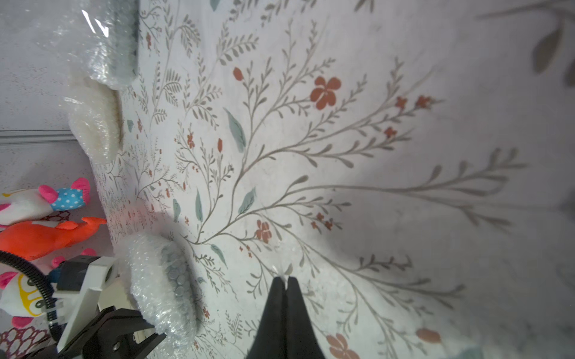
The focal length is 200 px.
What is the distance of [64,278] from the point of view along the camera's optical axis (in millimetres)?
235

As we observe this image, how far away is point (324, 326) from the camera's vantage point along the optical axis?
0.116m

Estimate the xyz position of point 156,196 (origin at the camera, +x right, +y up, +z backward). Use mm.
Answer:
(-177, -27, -277)

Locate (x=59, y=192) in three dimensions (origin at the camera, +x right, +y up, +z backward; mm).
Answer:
(-675, -46, -599)

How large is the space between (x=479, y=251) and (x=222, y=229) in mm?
162

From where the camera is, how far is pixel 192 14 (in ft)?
0.486

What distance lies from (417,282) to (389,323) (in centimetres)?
2.6

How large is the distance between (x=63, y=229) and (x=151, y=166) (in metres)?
0.611

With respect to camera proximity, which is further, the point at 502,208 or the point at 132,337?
the point at 132,337

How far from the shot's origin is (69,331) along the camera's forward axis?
220mm

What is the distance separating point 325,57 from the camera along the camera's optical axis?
0.088 metres

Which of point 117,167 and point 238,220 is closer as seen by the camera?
point 238,220

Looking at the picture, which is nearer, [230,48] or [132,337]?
[230,48]

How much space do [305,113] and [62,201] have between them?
2.794 feet

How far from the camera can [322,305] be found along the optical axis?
11.5 centimetres

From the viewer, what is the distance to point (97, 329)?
23.2cm

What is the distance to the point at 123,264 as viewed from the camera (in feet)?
0.896

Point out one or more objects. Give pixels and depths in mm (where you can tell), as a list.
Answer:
- bluish-grey dinner plate [177,273]: 222 mm
- small clear scrap [278,270]
- cream plate [93,125]: 306 mm
- dark plate [120,43]: 206 mm
